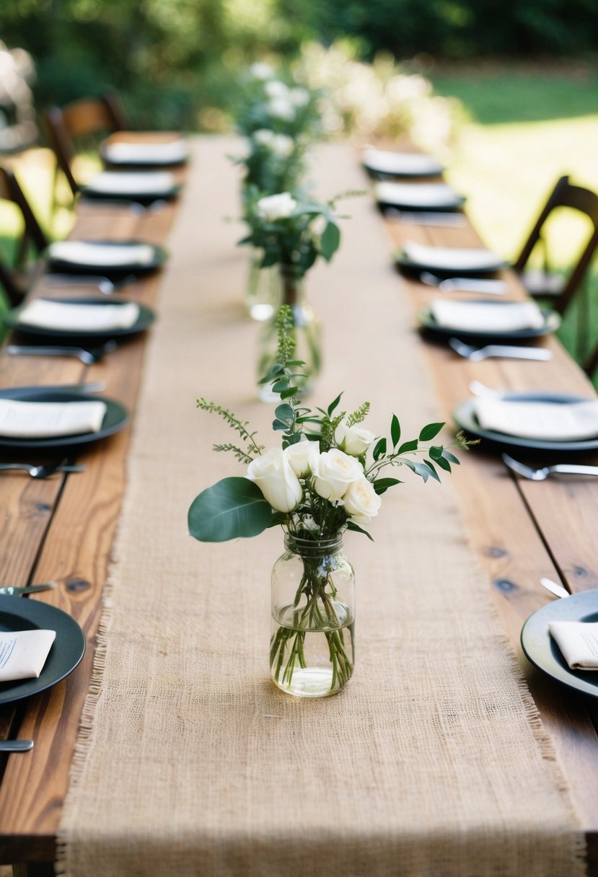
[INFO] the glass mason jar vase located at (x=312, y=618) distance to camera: 189 cm.
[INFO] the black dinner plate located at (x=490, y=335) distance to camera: 276 cm.
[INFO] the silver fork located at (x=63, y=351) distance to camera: 271 cm.
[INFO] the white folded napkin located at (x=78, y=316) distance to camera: 280 cm.
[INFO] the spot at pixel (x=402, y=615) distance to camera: 204 cm.
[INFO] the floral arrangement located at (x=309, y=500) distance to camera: 183 cm.
